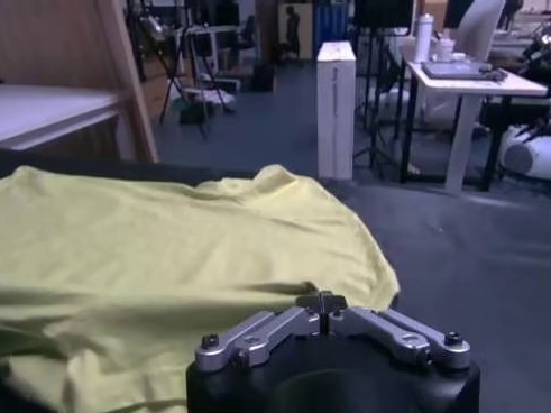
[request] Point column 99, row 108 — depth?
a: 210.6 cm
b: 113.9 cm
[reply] b: 113.9 cm
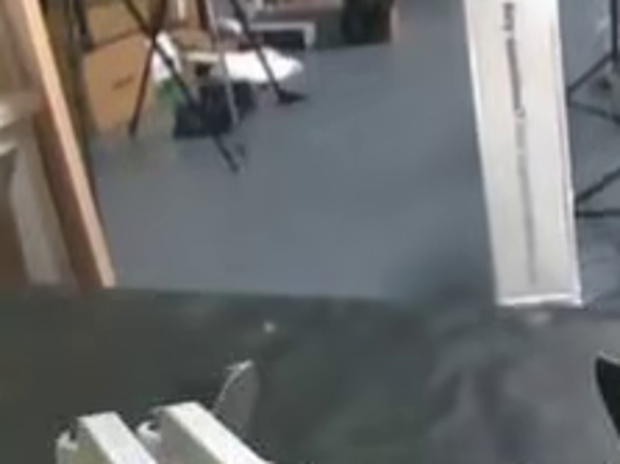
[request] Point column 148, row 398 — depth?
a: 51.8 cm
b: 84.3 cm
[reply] a: 51.8 cm
